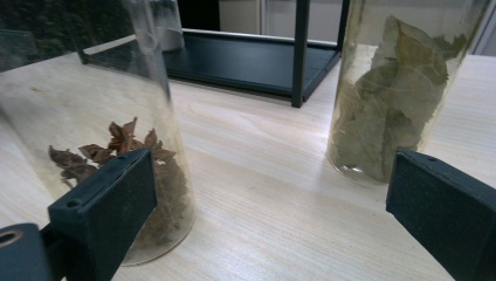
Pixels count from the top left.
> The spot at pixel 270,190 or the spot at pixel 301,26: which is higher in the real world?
The spot at pixel 301,26
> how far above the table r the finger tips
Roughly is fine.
~6 centimetres
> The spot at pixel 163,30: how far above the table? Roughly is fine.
~4 centimetres
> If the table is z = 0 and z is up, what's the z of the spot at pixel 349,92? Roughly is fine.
~6 centimetres
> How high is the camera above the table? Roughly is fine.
~13 centimetres
